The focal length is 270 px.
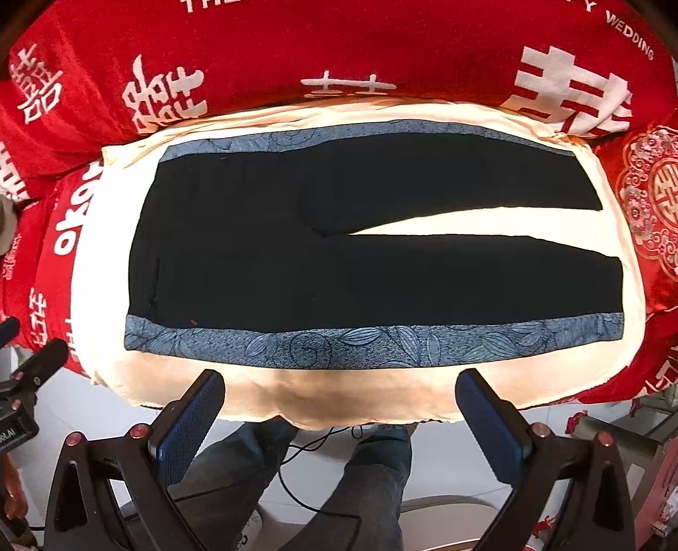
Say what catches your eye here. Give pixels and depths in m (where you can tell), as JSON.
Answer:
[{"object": "red embroidered cushion", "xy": [662, 203]}, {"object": "cream cloth", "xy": [427, 394], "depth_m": 0.306}]

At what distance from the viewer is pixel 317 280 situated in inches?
12.17

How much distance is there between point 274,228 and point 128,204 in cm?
29.2

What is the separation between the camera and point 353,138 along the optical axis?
382mm

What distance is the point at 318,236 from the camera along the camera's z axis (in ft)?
1.083

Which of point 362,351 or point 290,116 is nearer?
point 362,351

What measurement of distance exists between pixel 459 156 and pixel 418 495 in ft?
3.048

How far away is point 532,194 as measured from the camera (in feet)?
1.102

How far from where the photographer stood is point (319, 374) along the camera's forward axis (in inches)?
12.08

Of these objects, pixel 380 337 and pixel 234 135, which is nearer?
pixel 380 337

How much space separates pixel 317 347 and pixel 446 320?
0.147 metres

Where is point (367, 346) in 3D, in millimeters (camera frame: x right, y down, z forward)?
(31, 78, 298)

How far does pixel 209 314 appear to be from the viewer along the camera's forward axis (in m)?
0.313

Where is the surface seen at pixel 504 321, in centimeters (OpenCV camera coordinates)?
(19.7, 5.2, 28.5)

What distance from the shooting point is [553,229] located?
324mm

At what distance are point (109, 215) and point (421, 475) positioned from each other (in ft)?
3.437

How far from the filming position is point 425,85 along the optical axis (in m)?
0.348
